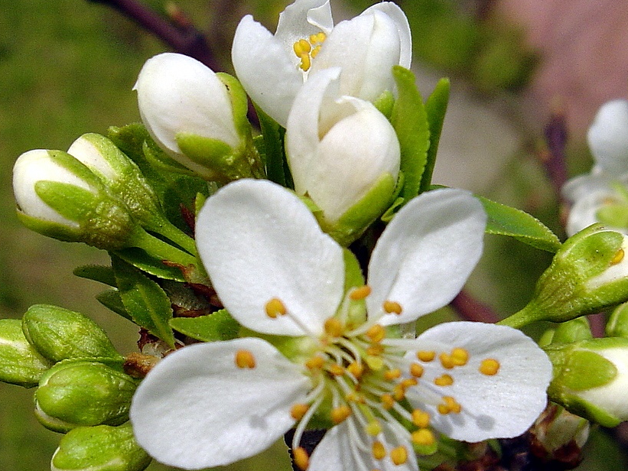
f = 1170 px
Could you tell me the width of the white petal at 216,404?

approx. 7 millimetres

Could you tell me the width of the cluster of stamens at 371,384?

approx. 14 millimetres

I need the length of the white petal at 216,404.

approx. 10 millimetres

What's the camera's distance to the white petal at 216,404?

approx. 67 millimetres

